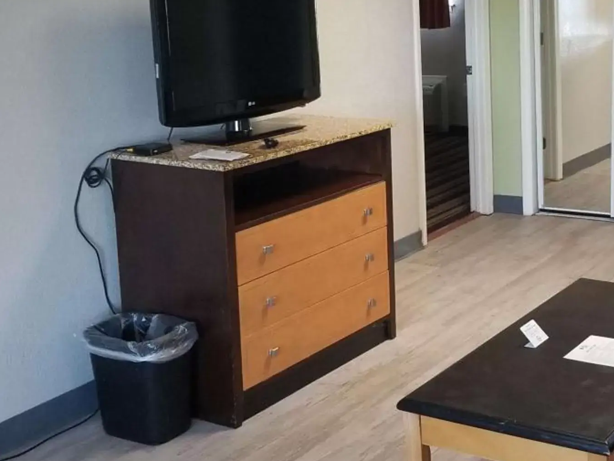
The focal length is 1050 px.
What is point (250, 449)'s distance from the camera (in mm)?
3477

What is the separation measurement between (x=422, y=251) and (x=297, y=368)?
1.82m

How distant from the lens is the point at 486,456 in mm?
2596

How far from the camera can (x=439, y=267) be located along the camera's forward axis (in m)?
5.25

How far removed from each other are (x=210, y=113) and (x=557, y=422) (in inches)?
70.8

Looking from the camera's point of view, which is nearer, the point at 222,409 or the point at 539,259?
the point at 222,409

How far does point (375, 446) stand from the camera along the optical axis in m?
3.43

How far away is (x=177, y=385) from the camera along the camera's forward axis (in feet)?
11.7

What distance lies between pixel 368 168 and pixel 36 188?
1290 mm

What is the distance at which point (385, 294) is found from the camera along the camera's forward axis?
422 centimetres

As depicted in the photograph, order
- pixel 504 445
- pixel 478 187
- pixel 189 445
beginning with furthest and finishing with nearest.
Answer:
pixel 478 187, pixel 189 445, pixel 504 445

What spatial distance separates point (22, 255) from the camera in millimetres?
3552

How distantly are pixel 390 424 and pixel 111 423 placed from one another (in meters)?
0.92

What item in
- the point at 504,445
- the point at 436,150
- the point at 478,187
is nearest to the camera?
the point at 504,445

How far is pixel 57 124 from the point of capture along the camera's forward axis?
3.59 m

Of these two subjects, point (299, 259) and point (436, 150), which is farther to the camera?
point (436, 150)

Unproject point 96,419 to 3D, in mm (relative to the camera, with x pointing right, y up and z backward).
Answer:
(-716, -645, -3816)

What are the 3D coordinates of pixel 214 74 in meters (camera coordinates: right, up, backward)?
(-0.32, 0.55, -3.75)

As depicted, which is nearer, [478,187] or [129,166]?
[129,166]

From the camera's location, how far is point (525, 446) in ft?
8.22

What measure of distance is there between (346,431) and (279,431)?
0.23 meters

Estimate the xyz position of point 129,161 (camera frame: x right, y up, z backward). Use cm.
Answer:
(-59, 23, -364)

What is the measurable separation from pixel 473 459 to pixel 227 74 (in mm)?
1590
